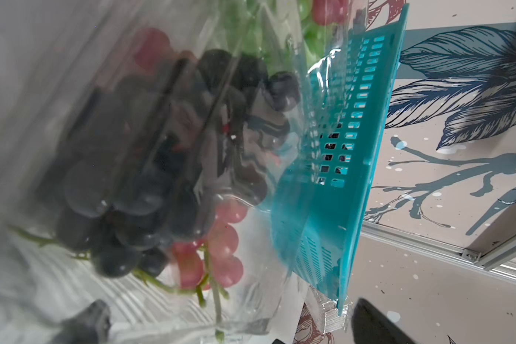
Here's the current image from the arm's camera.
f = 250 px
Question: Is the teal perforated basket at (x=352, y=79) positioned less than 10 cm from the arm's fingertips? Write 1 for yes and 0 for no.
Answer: 0

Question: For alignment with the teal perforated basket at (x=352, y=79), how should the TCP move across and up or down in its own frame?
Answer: right by 11.4 cm, up by 5.4 cm

